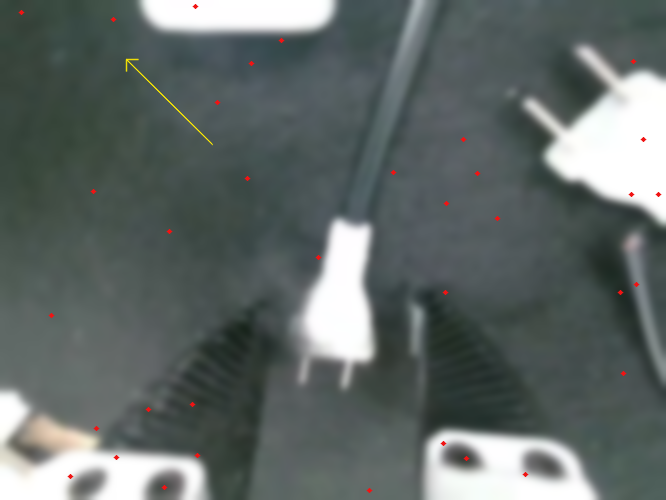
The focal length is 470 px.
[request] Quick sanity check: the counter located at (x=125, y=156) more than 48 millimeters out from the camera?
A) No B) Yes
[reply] B) Yes
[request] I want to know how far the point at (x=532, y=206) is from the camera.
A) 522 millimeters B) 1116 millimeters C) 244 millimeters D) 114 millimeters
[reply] D) 114 millimeters
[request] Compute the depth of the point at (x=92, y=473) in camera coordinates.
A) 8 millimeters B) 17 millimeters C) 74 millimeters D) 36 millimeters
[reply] C) 74 millimeters
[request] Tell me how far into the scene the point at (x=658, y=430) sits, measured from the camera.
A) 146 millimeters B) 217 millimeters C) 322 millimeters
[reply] A) 146 millimeters
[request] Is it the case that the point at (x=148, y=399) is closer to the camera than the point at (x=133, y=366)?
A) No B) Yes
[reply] B) Yes
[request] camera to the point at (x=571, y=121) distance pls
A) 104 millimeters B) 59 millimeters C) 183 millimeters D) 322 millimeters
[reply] A) 104 millimeters
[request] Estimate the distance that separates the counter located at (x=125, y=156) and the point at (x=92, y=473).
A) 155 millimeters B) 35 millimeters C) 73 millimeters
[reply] C) 73 millimeters
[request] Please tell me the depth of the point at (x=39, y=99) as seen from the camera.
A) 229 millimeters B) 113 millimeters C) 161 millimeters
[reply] B) 113 millimeters
